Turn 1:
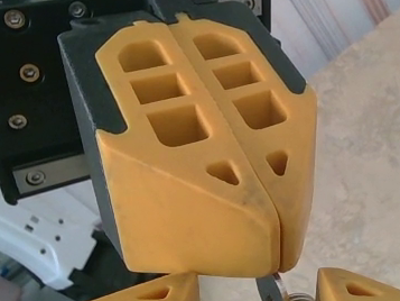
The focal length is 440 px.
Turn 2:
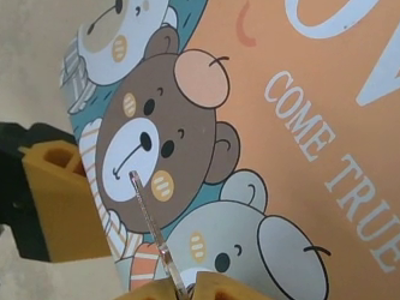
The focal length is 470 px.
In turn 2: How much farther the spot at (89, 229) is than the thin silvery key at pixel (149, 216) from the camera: 7.9 centimetres.
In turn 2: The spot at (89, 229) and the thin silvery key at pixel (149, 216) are 8.7 centimetres apart.
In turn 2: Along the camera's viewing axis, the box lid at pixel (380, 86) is 7.9 centimetres out.
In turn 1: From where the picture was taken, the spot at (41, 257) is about 46.2 centimetres away.
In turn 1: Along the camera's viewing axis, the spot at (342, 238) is 46.8 centimetres out.
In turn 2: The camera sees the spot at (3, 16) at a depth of 44.3 centimetres.
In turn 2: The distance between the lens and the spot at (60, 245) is 20.1 centimetres.
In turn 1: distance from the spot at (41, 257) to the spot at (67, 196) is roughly 6.6 centimetres
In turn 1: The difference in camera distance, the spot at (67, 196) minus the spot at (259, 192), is 41.4 centimetres.
